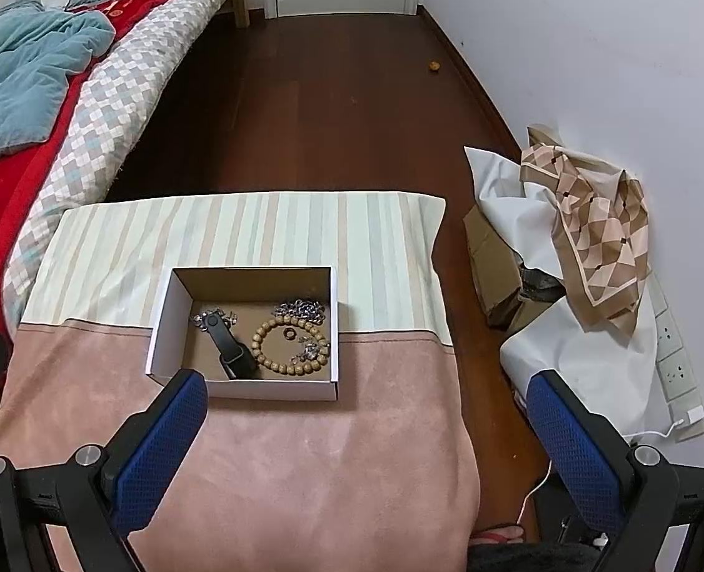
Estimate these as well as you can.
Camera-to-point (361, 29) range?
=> 179.7 centimetres
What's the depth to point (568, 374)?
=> 66.8 centimetres
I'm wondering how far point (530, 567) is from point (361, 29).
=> 228.6 centimetres
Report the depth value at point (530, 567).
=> 28.2 centimetres
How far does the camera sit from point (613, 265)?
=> 61.8 centimetres
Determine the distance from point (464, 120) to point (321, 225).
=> 113.0 centimetres
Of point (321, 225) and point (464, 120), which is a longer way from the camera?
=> point (464, 120)
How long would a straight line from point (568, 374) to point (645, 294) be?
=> 23.8 centimetres
